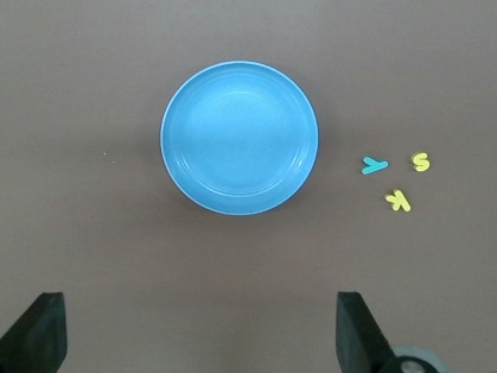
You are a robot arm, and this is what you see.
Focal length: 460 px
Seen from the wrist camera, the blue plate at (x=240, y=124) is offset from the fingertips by 21 mm to the right.
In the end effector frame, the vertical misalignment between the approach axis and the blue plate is 30 mm up.
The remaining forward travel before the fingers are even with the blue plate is 434 mm.
